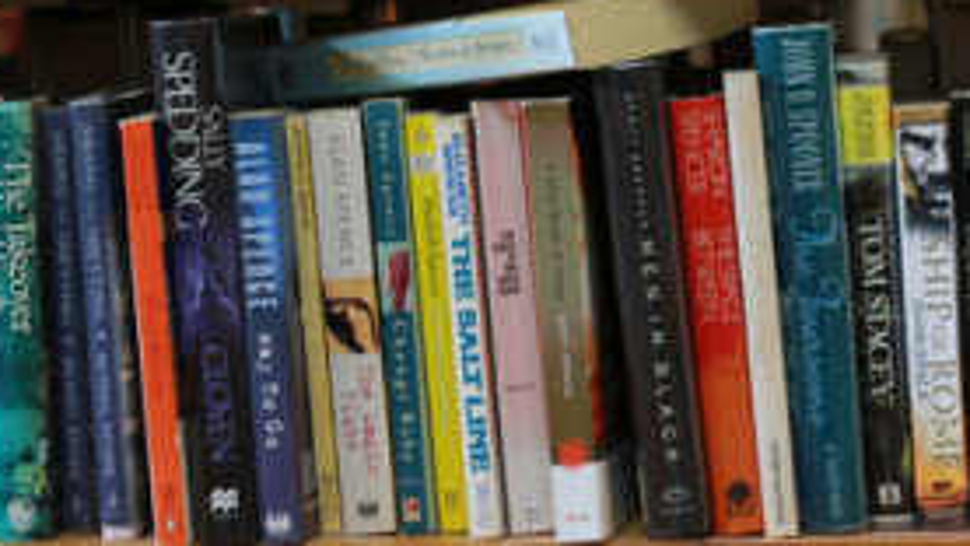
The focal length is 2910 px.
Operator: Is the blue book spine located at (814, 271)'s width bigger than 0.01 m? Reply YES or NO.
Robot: YES
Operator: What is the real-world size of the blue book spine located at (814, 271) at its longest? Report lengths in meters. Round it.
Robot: 0.2 m
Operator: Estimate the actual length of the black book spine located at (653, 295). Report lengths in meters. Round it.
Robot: 0.2 m
